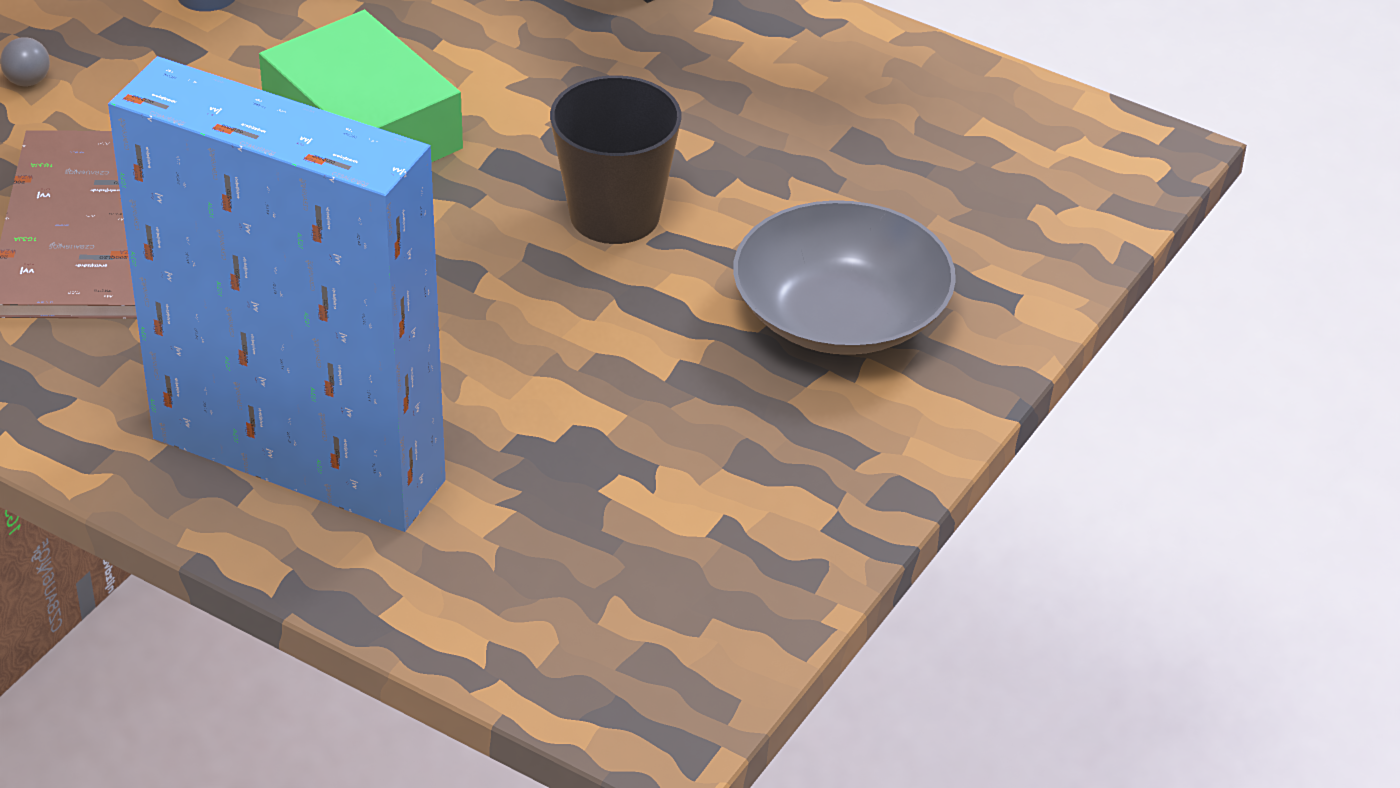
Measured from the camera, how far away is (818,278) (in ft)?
6.811

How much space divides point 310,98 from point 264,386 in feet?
1.108

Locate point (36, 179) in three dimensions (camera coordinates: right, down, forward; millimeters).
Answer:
(-467, -151, 2120)

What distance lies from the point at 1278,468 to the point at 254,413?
159.9 centimetres

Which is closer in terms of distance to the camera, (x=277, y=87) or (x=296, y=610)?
(x=296, y=610)

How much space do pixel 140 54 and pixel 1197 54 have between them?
72.05 inches

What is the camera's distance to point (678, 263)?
2.090 m

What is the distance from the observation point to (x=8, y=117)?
219.1 cm

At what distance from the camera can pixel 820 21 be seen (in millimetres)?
2304

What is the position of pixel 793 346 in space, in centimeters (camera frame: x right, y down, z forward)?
(6.3, -3.2, 203.0)

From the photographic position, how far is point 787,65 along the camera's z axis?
2262 mm

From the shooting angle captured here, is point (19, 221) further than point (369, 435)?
Yes

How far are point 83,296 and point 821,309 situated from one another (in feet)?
1.636

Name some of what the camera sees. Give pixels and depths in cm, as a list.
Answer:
- ball (24, 61): 219.4 cm

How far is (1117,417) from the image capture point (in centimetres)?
326.0

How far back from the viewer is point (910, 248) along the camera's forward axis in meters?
2.071

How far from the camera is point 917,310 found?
2.042 metres
